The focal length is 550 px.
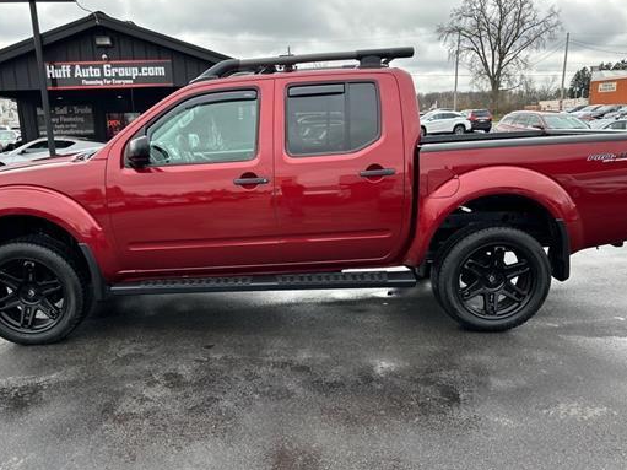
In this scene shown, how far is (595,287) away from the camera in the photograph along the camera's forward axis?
561 cm

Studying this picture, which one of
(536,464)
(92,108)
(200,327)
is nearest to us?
(536,464)

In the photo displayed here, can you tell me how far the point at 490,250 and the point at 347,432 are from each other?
2.07 meters

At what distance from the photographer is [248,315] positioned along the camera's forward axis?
488cm

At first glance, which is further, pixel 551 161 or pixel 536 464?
pixel 551 161

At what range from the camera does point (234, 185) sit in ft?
13.0

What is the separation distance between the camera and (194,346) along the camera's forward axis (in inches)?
166

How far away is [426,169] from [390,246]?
2.05ft

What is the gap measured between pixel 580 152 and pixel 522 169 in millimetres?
427

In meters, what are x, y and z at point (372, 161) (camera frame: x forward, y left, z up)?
(4.05, -0.42, 0.53)

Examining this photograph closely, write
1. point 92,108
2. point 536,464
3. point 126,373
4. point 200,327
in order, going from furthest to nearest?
1. point 92,108
2. point 200,327
3. point 126,373
4. point 536,464

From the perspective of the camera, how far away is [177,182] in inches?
156

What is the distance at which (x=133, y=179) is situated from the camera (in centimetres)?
396

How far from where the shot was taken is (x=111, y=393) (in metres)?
3.48

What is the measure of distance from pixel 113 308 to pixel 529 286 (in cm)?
370

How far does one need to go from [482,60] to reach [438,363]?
64928 millimetres

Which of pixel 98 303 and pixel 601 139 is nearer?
pixel 601 139

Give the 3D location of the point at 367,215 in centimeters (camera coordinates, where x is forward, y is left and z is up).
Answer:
(410, -40, 14)

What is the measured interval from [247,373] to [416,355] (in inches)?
48.8

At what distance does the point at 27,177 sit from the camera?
400 centimetres

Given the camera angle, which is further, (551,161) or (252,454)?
(551,161)

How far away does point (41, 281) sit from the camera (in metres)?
4.28

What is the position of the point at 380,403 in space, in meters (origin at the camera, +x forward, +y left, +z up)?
(3.33, -0.41, -1.02)
